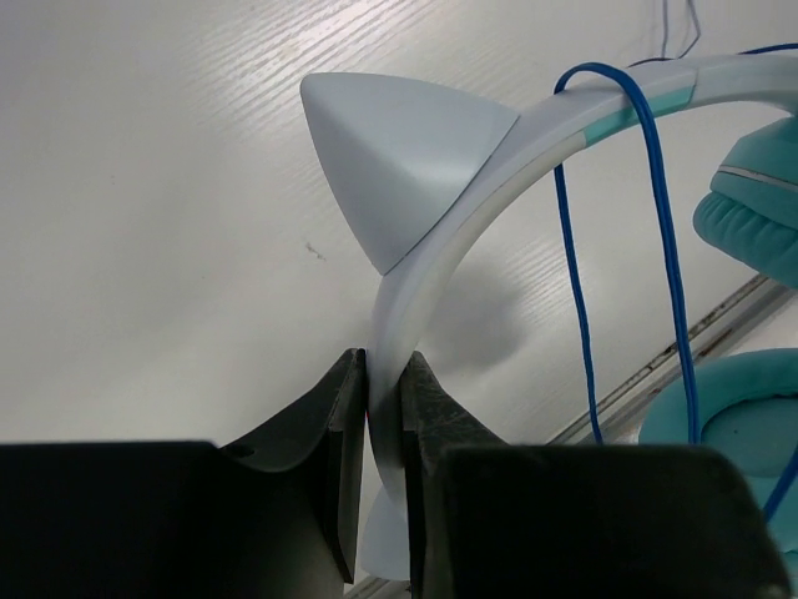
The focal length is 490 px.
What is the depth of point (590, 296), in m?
0.314
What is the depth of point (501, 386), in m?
0.310
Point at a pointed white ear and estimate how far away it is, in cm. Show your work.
Location: (403, 144)
Edge pixels: (303, 80), (457, 199)
Size in the image = √((457 − 303)² + (199 − 80)²) = 195 px
Real size ≈ 4.5 cm
Depth = focal length × real size / size in the image = 490 × 4.5 / 195 = 11.3 cm
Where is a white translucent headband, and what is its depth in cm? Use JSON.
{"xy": [425, 161], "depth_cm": 10.3}
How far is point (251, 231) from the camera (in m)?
0.262
